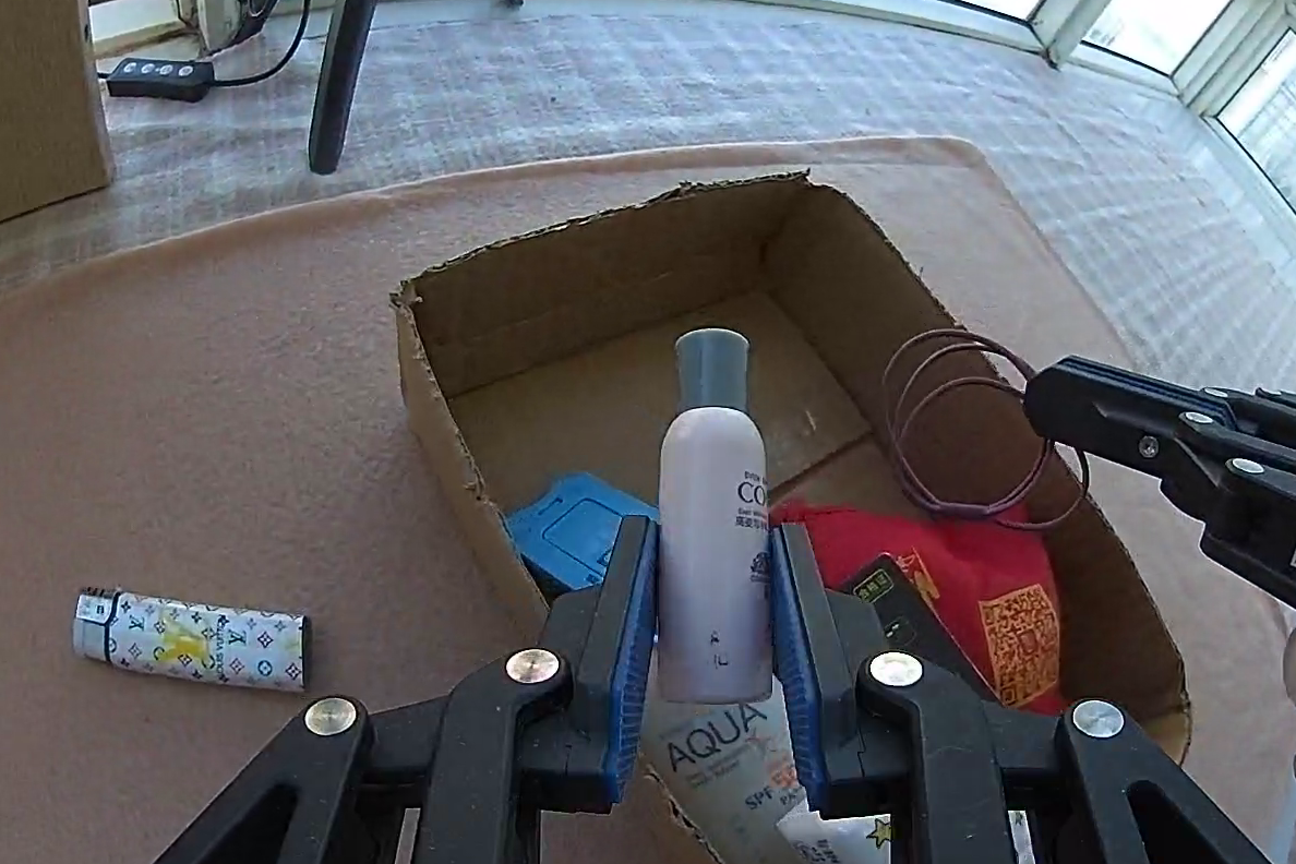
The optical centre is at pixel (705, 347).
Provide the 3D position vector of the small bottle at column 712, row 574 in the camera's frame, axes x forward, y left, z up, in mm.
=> (112, 0, -36)
